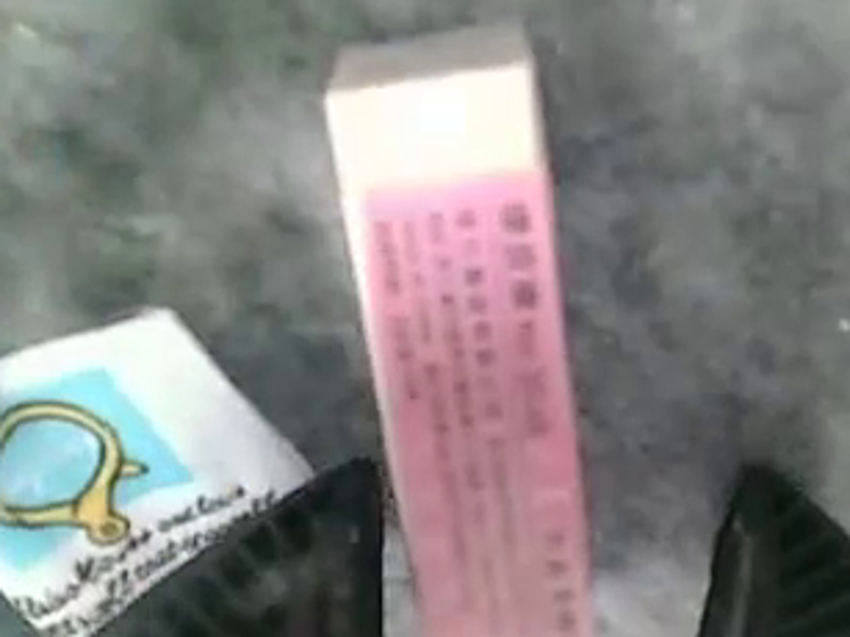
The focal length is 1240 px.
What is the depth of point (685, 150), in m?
0.11
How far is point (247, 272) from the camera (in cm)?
11.4
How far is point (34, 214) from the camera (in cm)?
11.2
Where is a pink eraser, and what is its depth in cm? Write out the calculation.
Location: (438, 142)
Edge pixels: (375, 385), (567, 357)
Size in the image = √((567 − 375)² + (385 − 357)²) = 194 px
Actual size ≈ 1.6 cm
Depth = focal length × actual size ÷ size in the image = 1240 × 1.6 ÷ 194 = 10.2 cm
